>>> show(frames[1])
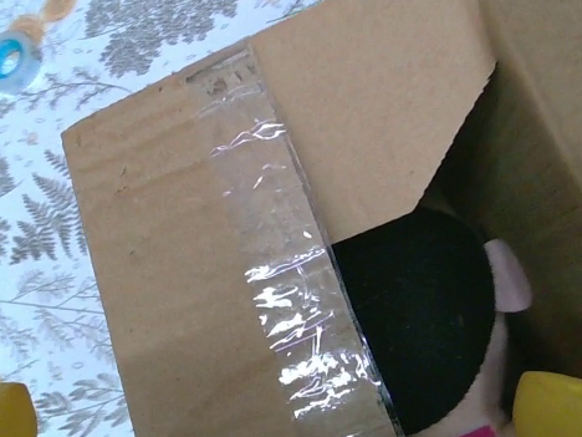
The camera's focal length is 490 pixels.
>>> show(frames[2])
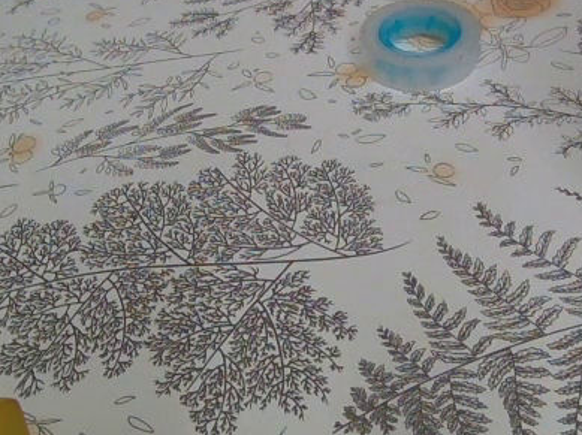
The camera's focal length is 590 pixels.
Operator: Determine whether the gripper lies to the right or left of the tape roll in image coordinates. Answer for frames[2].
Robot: Left
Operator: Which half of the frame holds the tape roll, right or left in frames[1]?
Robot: Left
